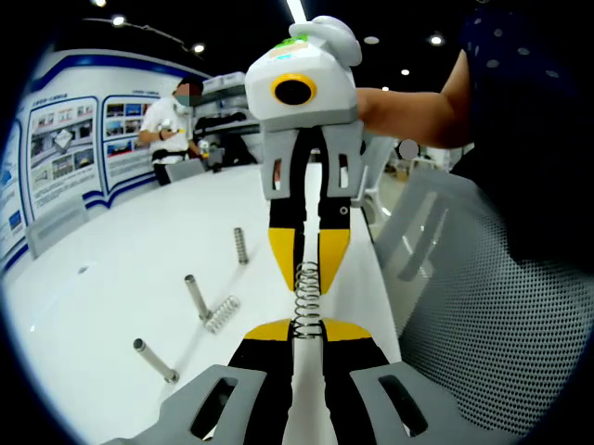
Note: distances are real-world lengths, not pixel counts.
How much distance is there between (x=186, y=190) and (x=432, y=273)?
1007 millimetres

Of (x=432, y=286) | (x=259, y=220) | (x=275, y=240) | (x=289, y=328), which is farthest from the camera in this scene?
(x=259, y=220)

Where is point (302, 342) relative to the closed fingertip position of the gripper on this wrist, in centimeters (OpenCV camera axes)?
(-0.4, 5.4, 5.3)

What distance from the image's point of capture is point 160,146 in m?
1.122

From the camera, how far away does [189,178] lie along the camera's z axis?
1237 millimetres

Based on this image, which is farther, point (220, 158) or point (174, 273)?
point (220, 158)

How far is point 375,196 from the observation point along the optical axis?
102.7cm

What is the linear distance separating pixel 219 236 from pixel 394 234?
33.1cm

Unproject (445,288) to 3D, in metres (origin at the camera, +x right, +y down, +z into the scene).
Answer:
(0.152, 0.066, 0.162)

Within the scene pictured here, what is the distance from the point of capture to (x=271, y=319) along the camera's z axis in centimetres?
19.7

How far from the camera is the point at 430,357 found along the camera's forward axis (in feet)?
0.425

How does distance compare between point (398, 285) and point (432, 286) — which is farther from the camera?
point (398, 285)

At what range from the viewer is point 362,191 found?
0.427ft

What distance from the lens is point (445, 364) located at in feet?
0.352

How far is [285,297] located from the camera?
22.9cm

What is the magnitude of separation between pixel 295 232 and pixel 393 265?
205mm

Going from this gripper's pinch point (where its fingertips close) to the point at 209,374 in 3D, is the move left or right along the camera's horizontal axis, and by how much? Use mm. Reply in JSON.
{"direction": "left", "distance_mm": 35}

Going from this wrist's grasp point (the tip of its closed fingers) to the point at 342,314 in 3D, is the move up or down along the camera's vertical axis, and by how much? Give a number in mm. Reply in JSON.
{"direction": "down", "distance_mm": 39}

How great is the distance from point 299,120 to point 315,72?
4.5 cm

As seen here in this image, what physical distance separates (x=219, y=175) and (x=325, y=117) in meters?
1.261

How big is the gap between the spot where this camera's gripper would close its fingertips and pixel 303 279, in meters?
0.031

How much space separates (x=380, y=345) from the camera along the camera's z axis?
15.8 centimetres

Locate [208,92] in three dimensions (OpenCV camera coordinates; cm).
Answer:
(-128.3, -184.8, 200.4)

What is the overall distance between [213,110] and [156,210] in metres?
3.558

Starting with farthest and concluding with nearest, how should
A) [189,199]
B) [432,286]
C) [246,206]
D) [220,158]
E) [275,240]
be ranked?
[220,158], [189,199], [246,206], [432,286], [275,240]

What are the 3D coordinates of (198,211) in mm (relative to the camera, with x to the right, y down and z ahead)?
(-313, -46, 534)

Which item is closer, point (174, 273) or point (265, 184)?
point (265, 184)
